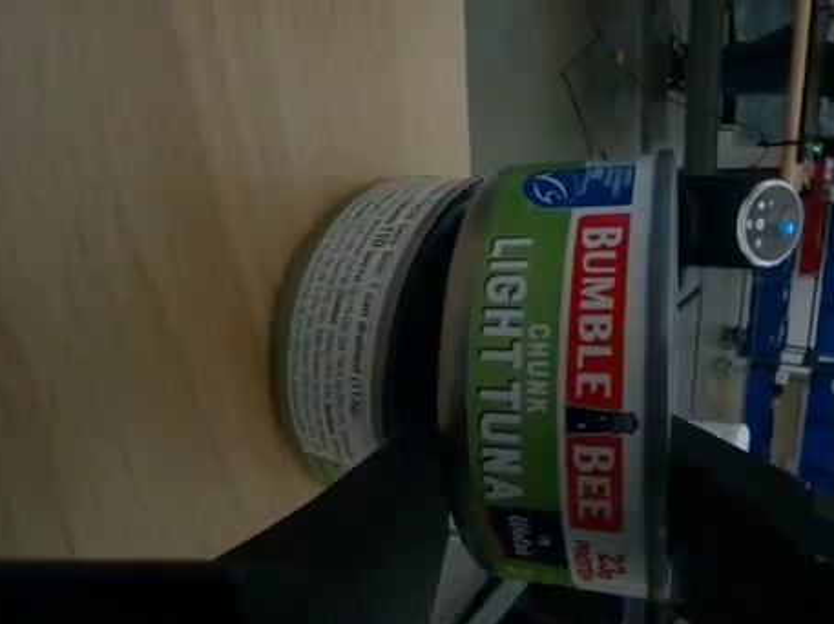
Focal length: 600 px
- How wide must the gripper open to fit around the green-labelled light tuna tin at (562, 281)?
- ~3.5 cm
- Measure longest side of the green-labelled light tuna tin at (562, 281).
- ~7.0 cm
